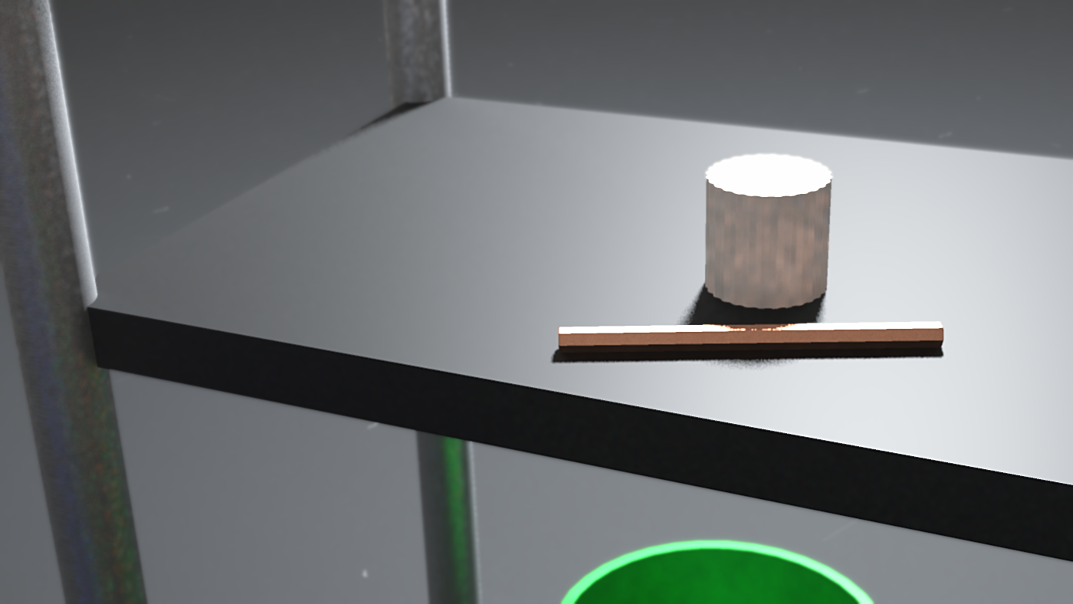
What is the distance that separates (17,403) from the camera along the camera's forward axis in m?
0.78

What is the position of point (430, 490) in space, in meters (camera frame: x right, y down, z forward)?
(-0.036, 0.064, 0.531)

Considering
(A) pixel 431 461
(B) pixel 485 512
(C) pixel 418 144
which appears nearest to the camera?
(C) pixel 418 144

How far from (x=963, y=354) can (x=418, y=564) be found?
37.2 centimetres

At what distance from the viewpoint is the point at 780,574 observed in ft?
1.51

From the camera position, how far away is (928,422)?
0.28m

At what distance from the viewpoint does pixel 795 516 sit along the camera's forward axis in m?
0.66

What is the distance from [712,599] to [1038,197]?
0.16m

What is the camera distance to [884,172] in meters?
0.40

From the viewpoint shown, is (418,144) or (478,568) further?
(478,568)

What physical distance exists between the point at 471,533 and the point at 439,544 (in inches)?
0.47

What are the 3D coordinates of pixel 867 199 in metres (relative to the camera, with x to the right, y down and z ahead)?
(0.081, -0.025, 0.384)

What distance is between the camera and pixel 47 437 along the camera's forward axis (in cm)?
34.8

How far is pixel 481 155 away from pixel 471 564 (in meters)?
0.18

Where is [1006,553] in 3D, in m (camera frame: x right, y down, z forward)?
(0.190, 0.102, 0.630)

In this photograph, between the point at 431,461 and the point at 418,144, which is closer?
the point at 418,144

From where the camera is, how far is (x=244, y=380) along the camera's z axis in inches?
12.94

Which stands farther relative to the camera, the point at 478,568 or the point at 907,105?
the point at 907,105

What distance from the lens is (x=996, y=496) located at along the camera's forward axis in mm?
265

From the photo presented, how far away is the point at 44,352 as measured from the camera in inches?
13.34

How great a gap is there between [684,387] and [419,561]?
0.36 m

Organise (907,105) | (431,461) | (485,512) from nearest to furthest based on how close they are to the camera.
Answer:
(431,461), (485,512), (907,105)

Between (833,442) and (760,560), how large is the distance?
0.20 m
